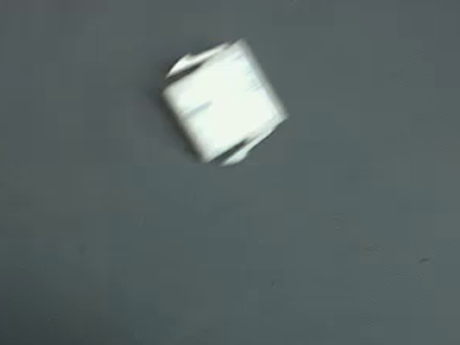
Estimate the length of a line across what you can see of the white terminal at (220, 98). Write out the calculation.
True span ≈ 3.0 cm
Edges: (195, 55), (250, 150)
Span in pixels = √((250 − 195)² + (150 − 55)²) = 110 px
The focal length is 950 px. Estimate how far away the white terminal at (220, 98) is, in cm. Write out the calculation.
Depth = focal length × true span ÷ span in pixels = 950 × 3.0 ÷ 110 = 25.9 cm
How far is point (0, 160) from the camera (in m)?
0.25
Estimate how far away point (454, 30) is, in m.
0.28
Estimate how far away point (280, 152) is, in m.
0.27
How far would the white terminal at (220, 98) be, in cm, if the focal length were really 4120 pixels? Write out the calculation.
Depth = focal length × true span ÷ span in pixels = 4120 × 3.0 ÷ 110 = 112.4 cm
